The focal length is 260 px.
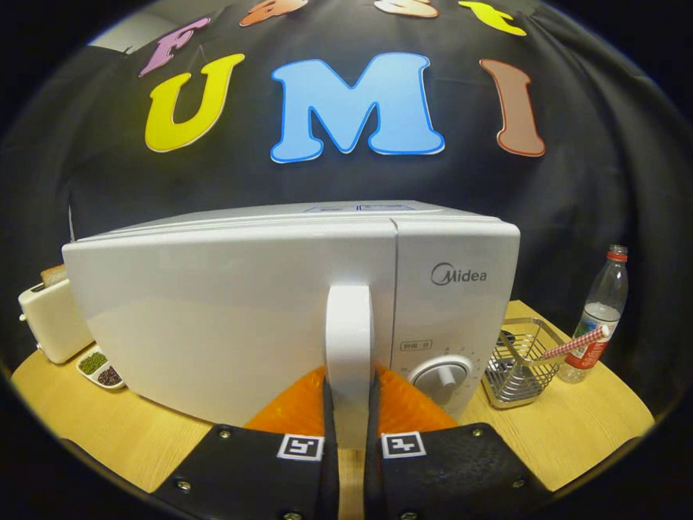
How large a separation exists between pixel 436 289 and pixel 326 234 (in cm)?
6.2

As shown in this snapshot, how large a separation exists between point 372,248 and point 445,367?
0.304 feet

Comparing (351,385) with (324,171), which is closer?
(351,385)

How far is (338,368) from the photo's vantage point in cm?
10.5

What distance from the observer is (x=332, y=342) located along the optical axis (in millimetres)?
104

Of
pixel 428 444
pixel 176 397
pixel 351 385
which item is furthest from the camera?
pixel 176 397

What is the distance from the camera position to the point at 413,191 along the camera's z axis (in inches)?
18.30

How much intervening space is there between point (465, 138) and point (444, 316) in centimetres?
46.1

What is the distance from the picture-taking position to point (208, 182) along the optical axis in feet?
1.61

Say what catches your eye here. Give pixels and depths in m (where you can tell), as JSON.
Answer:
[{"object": "tall white vertical handle", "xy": [349, 334], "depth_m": 0.104}, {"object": "white toaster", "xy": [52, 319]}, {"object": "wooden table", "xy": [101, 421]}, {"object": "wire basket", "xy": [521, 362]}, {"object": "plastic water bottle", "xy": [597, 319]}, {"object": "white microwave", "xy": [234, 311], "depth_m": 0.128}]

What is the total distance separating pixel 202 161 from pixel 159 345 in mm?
506

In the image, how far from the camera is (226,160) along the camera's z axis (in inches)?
18.83

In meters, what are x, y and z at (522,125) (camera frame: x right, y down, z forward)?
(0.374, -0.335, 0.378)

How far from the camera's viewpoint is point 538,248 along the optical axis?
443 mm

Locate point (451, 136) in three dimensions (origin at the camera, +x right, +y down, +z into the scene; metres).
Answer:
(0.202, -0.278, 0.419)

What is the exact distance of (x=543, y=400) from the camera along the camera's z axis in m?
0.20

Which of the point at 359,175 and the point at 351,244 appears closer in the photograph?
the point at 351,244

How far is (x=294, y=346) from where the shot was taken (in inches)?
5.19
